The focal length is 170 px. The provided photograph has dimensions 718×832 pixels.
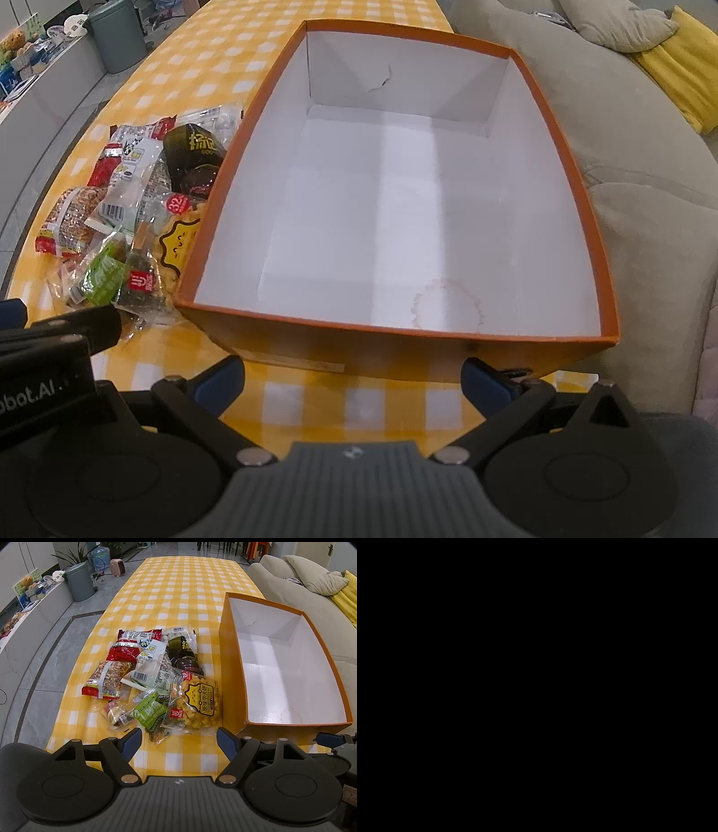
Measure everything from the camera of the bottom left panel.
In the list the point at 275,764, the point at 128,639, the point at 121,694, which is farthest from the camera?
the point at 128,639

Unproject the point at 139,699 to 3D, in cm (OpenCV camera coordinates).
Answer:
(-6.9, 1.6, 27.9)

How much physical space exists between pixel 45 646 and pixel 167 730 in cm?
134.5

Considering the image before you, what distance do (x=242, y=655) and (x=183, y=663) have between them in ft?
0.496

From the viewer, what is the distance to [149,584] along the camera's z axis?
1.847ft

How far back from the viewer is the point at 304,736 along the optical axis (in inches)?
8.00

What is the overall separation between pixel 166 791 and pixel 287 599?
0.942 metres

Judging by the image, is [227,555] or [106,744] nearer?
[106,744]

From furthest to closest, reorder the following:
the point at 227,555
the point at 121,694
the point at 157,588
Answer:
the point at 227,555, the point at 157,588, the point at 121,694

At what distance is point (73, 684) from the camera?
32.3 cm

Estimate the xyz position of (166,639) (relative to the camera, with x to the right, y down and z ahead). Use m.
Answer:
(-0.029, -0.111, 0.352)

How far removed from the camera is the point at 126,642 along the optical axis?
33.7 cm

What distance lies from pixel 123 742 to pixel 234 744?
71mm

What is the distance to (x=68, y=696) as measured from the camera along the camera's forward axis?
0.308 meters

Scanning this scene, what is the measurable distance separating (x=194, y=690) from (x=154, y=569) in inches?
28.87

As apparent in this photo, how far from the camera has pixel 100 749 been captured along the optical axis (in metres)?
0.082

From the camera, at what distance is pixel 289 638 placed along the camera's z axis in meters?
0.382

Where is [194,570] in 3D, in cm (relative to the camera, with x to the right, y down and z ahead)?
(7.2, -56.8, 64.4)

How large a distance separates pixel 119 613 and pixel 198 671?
33.2 centimetres

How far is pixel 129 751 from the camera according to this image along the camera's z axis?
0.105m

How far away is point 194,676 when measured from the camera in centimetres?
29.0

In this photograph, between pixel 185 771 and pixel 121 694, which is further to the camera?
pixel 121 694

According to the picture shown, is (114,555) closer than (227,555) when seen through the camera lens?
Yes
